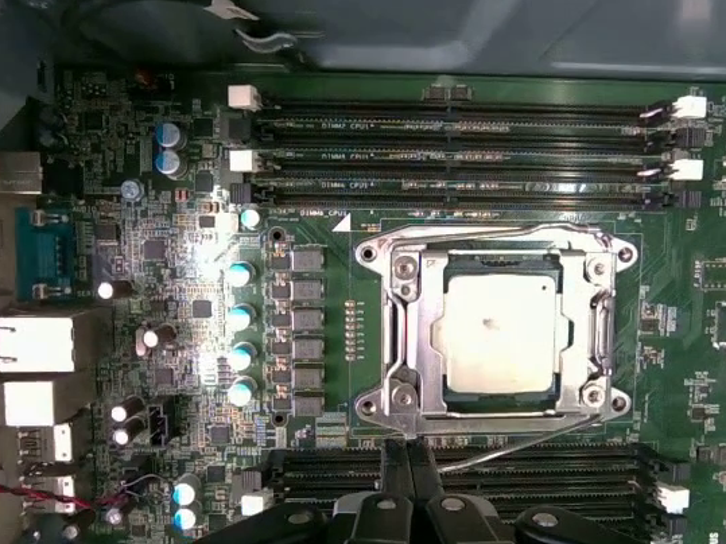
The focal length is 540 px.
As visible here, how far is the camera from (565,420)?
19.7 centimetres

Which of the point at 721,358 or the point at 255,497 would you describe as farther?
the point at 721,358

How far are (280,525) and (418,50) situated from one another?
15.0 centimetres

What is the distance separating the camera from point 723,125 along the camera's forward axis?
194 mm

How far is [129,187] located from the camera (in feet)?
0.622

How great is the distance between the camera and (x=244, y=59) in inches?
7.24

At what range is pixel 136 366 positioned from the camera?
19.4cm

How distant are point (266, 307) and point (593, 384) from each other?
0.403 feet

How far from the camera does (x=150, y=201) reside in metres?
0.191

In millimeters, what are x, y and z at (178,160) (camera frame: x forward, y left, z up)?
(182, 62, 37)

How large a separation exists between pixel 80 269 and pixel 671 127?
0.706 feet

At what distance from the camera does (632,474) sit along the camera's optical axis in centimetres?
19.6

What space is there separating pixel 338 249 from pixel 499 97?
0.260ft

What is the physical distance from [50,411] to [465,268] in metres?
0.143

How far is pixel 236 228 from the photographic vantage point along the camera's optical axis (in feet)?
0.628

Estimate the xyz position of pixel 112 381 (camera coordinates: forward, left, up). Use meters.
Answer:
(0.194, 0.091, -0.040)

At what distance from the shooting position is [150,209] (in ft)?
0.627

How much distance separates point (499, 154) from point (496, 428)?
4.00 inches

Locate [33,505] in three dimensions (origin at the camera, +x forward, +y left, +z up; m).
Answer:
(0.180, 0.112, -0.079)
